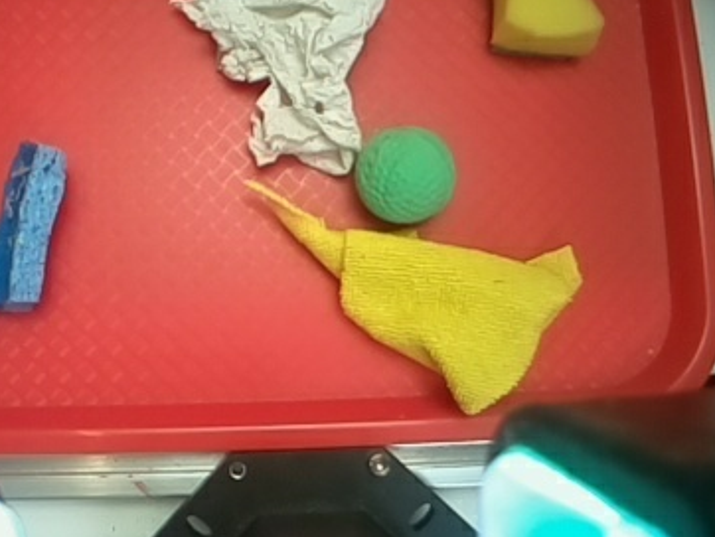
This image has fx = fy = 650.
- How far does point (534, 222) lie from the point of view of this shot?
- ~30.5 centimetres
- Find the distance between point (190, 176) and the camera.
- ~27.9 centimetres
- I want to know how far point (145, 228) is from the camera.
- ~27.4 centimetres
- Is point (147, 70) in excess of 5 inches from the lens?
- yes
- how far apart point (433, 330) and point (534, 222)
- ~7.6 centimetres
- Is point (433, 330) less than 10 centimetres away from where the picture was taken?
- no
